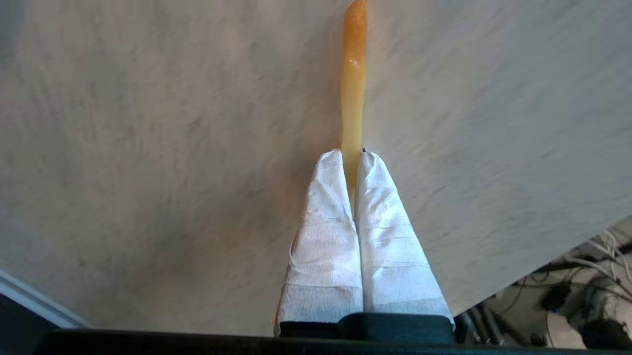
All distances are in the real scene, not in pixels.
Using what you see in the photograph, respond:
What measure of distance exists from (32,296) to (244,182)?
0.419ft

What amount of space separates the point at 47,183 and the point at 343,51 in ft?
0.432

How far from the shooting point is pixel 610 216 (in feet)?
0.445

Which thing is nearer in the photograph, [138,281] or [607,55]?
[607,55]

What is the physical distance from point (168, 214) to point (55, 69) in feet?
0.218

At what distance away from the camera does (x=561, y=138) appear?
4.78 inches

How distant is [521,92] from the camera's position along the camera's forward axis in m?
0.114

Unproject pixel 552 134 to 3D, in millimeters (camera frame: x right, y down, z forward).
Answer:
(89, -16, 121)

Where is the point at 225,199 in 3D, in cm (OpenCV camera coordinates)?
(-3.9, 0.9, 13.4)

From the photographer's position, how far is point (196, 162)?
0.127 metres

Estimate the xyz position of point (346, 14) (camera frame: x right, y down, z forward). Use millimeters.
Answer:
(9, -54, 104)

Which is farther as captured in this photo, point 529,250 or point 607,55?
point 529,250

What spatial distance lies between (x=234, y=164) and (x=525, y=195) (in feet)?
0.394

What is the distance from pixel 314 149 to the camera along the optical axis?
4.92 inches

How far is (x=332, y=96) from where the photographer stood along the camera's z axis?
4.58 inches

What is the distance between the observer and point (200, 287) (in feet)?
0.508

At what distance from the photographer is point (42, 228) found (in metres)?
0.141

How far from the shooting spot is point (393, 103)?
11.7 centimetres

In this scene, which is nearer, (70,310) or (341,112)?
(341,112)

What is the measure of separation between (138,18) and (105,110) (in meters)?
0.037
